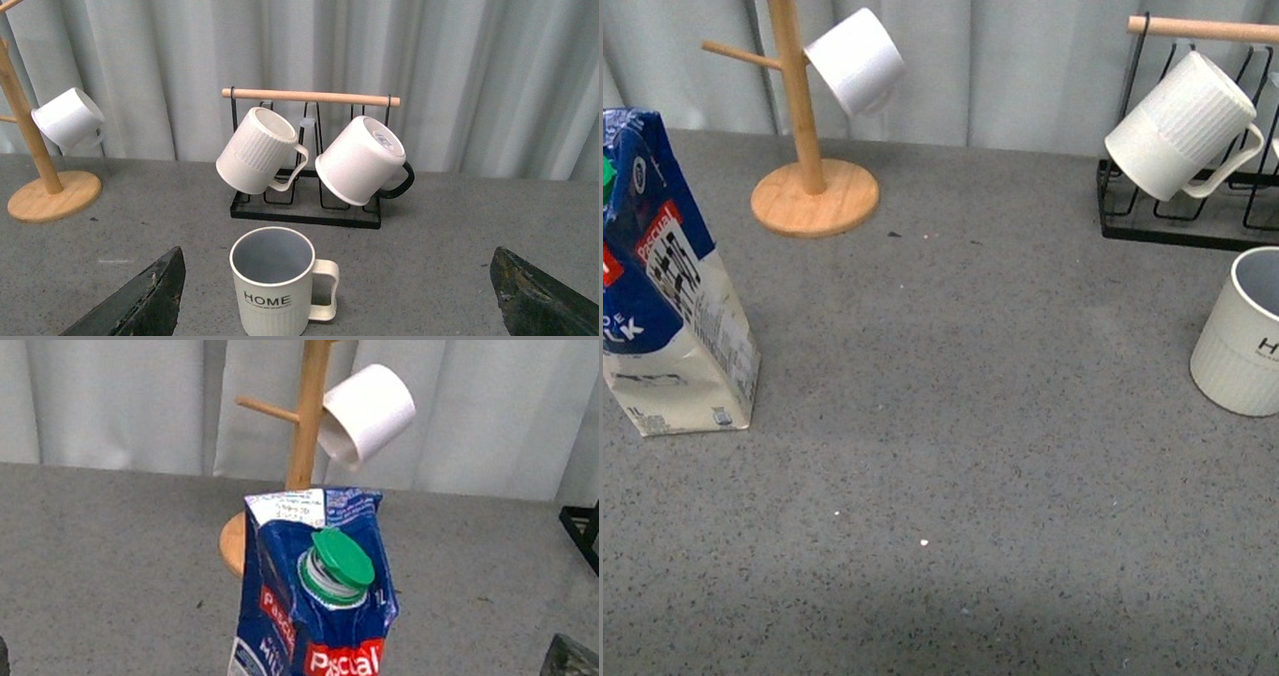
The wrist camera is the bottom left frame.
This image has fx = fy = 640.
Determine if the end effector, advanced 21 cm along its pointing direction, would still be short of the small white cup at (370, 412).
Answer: Yes
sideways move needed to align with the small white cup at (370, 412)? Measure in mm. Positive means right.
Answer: 120
